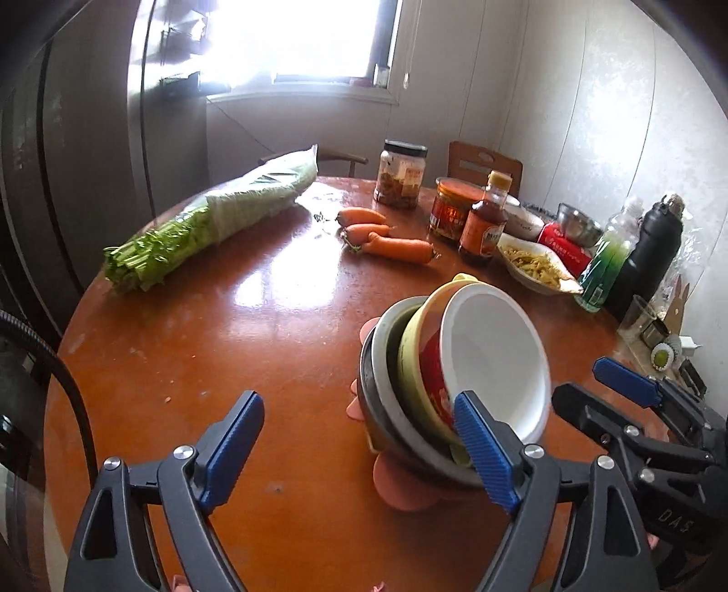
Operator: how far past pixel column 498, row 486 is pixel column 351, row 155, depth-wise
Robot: From the viewpoint, pixel column 351, row 155 is farther than pixel column 498, row 486 by approximately 1069 millimeters.
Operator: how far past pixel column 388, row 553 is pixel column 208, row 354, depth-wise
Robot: From the viewpoint, pixel column 208, row 354 is farther than pixel column 388, row 553 by approximately 94 millimeters.
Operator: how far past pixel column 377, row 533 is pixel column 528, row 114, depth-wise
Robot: From the viewpoint, pixel column 528, row 114 is farther than pixel column 377, row 533 by approximately 780 millimeters.
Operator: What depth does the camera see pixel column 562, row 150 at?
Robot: The distance from the camera to pixel column 562, row 150 is 799 millimeters.
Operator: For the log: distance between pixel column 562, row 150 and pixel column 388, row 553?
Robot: Pixel column 388, row 553 lies at a distance from pixel column 562, row 150 of about 1389 millimeters.
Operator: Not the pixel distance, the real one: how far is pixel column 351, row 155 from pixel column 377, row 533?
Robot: The segment joining pixel column 351, row 155 and pixel column 377, row 533 has a length of 1341 millimeters.
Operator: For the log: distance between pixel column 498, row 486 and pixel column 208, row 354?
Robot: The distance separating pixel column 498, row 486 and pixel column 208, row 354 is roughly 245 millimeters.
